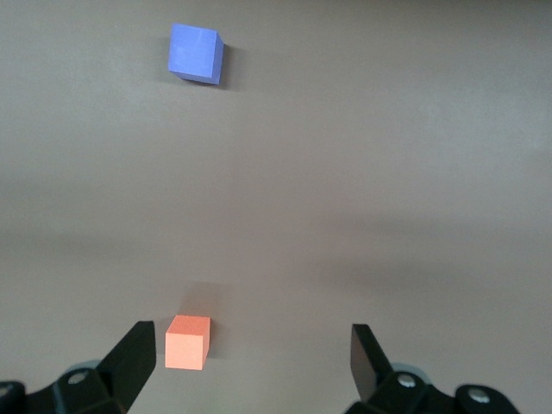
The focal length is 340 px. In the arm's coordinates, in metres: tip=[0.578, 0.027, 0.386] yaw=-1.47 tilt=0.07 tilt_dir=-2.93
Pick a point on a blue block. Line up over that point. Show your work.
Blue block: at (196, 49)
Spot straight below the gripper: (267, 201)
Error right in the image: about -0.091 m
Error up in the image: about 0.217 m
Image right, in the arm's axes = (cos(yaw), sin(yaw)) = (cos(-1.47), sin(-1.47)) = (0.101, -0.995)
Image up, in the arm's axes = (-sin(yaw), cos(yaw)) = (0.995, 0.101)
Move = error right * image right + error up * image up = -0.091 * (0.101, -0.995) + 0.217 * (0.995, 0.101) = (0.207, 0.112) m
Target = tip + move = (0.578, 0.027) + (0.207, 0.112) = (0.785, 0.139) m
Distance to move = sqrt(0.207^2 + 0.112^2) = 0.235 m
Lined up to begin with (within 0.02 m)? 0.235 >= 0.02, so no
